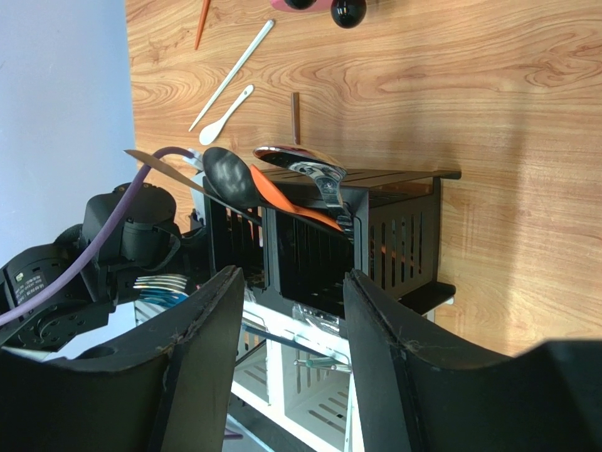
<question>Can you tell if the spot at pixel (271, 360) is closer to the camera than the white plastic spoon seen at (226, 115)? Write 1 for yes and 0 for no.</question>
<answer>1</answer>
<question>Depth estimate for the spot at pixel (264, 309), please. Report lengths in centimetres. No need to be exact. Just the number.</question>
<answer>34</answer>
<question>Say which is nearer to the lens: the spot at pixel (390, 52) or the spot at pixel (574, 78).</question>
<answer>spot at pixel (574, 78)</answer>
